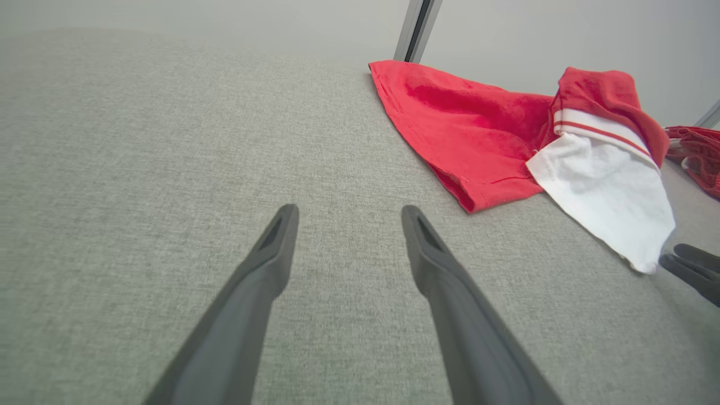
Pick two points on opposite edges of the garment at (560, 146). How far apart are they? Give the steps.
Real size ≈ 28.8 cm
Opposite edges: (374, 82), (661, 182)
Size in pixels = √((661 − 374)² + (182 − 82)²) = 304 px
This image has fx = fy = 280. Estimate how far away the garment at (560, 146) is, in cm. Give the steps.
Depth = focal length × real size ÷ size in pixels = 280 × 28.8 ÷ 304 = 26.5 cm
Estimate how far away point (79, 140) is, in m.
0.17
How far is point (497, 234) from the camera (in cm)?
19.0
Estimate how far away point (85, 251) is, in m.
0.13
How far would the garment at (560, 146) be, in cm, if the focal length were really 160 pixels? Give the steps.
Depth = focal length × real size ÷ size in pixels = 160 × 28.8 ÷ 304 = 15.2 cm
